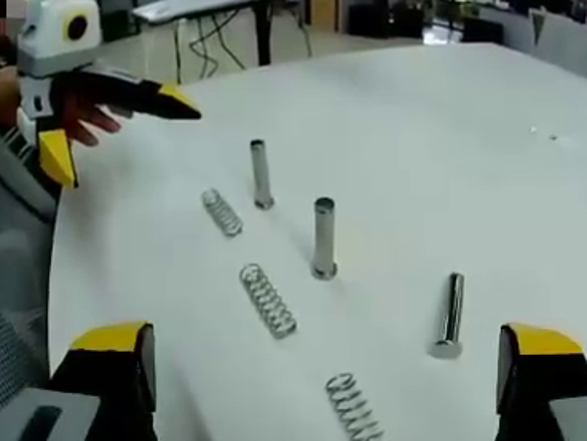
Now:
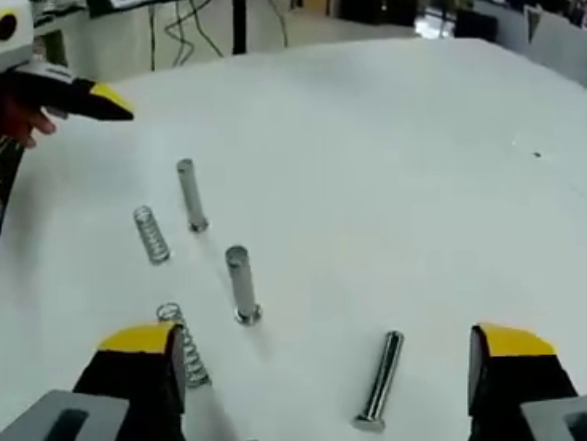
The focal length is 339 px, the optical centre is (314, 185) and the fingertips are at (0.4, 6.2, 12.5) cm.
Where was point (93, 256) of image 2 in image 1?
[164, 235]
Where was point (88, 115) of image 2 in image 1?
[154, 114]
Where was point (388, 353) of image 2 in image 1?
[454, 288]
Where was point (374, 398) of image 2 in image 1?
[450, 323]
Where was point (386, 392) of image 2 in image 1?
[459, 317]
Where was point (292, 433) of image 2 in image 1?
[380, 368]
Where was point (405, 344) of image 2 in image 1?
[465, 284]
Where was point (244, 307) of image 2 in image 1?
[323, 263]
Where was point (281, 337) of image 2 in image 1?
[357, 288]
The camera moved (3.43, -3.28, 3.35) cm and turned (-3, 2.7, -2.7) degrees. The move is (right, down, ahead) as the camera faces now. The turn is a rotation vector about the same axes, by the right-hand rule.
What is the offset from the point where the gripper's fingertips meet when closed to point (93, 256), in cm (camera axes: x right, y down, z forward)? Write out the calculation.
Same point in image 1: (164, 235)
Lens distortion: too large to triangulate
Depth ≈ 21.6 cm
Right of the camera ≈ -17.0 cm
Down from the camera ≈ 5.5 cm
Offset = (right, down, depth) − fingertips = (-17.0, 5.5, 21.6) − (0.4, 6.2, 12.5) = (-17.4, -0.7, 9.1) cm
If I closed now, would that point be between the fingertips? no
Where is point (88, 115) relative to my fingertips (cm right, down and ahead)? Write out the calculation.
Same point in image 1: (154, 114)
Lens distortion: too large to triangulate
Depth ≈ 24.0 cm
Right of the camera ≈ -19.5 cm
Down from the camera ≈ -5.9 cm
Offset = (right, down, depth) − fingertips = (-19.5, -5.9, 24.0) − (0.4, 6.2, 12.5) = (-19.9, -12.1, 11.5) cm
If I closed now, would that point be between the fingertips? no
